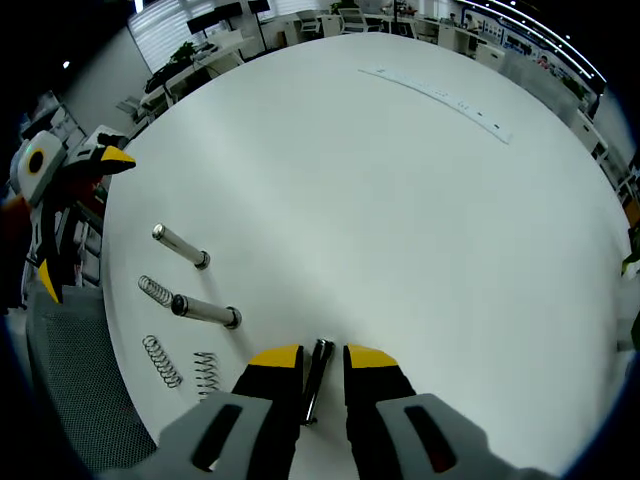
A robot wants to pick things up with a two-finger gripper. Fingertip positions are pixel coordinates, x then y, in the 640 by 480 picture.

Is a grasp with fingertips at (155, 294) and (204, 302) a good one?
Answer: No

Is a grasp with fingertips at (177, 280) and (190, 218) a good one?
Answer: Yes

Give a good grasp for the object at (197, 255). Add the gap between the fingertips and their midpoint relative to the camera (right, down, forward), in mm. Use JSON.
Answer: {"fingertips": [[172, 267], [193, 229]], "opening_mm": 35, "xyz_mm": [-110, 0, 136]}

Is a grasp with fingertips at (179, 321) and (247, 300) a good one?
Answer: Yes

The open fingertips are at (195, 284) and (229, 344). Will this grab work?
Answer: Yes

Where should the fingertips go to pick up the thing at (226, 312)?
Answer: [[206, 340], [215, 288]]

